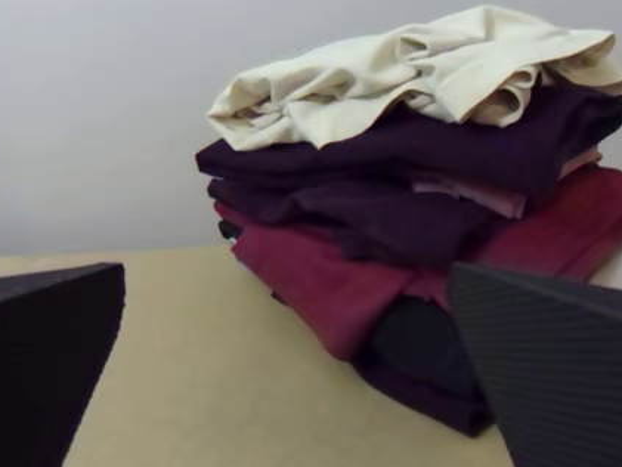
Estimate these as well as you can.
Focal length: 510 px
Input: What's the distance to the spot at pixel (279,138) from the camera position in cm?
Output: 37.7 centimeters
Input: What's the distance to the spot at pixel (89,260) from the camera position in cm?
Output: 56.4 centimeters
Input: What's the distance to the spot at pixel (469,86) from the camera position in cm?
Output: 24.1 centimeters
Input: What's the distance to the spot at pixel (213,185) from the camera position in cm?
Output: 44.9 centimeters
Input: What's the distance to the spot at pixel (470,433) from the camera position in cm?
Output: 25.5 centimeters
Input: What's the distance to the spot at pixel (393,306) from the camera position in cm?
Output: 29.8 centimeters
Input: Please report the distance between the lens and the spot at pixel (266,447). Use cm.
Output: 27.4 centimeters
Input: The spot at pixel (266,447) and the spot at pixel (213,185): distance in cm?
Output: 25.0 centimeters
